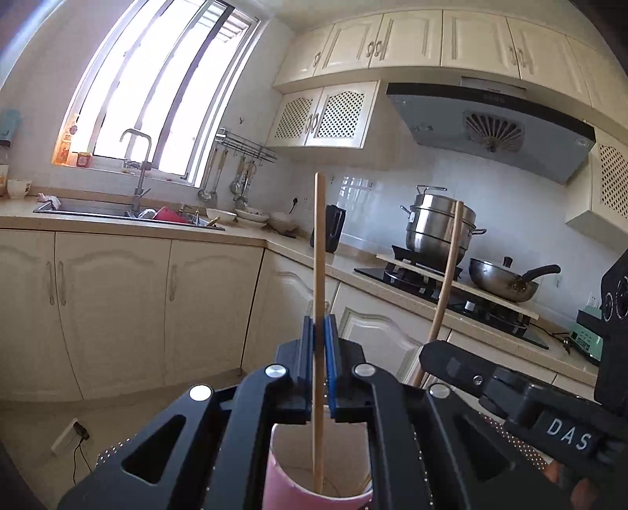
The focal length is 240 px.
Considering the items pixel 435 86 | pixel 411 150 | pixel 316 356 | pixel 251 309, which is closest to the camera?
pixel 316 356

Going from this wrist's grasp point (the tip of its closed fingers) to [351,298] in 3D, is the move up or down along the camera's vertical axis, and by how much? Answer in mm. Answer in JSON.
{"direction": "down", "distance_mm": 84}

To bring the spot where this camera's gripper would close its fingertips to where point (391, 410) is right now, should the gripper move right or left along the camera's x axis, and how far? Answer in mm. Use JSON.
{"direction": "right", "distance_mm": 22}

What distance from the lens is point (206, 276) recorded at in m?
0.85

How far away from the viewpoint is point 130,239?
58.2 centimetres

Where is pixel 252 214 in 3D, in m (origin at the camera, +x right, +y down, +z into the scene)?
(-0.375, -0.281, 1.371)

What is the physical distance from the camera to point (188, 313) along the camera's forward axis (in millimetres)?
826

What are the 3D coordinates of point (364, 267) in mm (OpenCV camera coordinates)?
(211, 22, 1035)

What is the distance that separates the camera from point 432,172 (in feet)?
3.75

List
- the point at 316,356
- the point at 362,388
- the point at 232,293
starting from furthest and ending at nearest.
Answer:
the point at 232,293 > the point at 316,356 > the point at 362,388

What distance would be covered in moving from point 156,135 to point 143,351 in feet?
3.65

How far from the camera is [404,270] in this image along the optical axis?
895mm

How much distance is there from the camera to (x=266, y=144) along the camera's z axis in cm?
147.4

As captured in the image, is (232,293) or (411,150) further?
(411,150)

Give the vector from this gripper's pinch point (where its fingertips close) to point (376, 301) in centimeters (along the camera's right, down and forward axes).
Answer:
(19.0, 8.7, 60.3)

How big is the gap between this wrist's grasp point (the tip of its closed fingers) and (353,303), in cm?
67.2

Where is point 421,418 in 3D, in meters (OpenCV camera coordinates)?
(0.035, 0.052, 0.062)

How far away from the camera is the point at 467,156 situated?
3.325 feet

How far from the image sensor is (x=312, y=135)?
124.9cm

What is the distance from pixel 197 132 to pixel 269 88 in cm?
56.9

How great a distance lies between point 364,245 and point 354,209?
0.760 ft

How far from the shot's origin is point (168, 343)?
0.78 meters

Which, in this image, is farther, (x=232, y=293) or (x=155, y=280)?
(x=232, y=293)

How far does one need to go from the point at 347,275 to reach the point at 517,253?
87.7 centimetres

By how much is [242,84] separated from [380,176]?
1.05m

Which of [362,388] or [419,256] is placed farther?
[419,256]

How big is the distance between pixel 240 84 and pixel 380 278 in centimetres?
139.1
